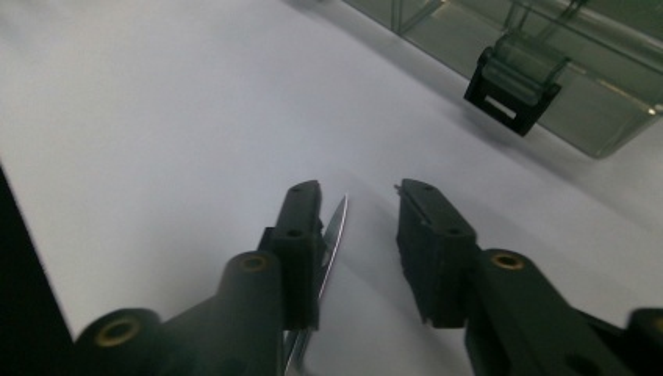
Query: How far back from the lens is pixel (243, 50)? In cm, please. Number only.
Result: 16.9
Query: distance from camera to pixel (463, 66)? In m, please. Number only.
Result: 0.145
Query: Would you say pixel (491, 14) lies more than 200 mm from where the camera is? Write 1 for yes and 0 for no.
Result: 0
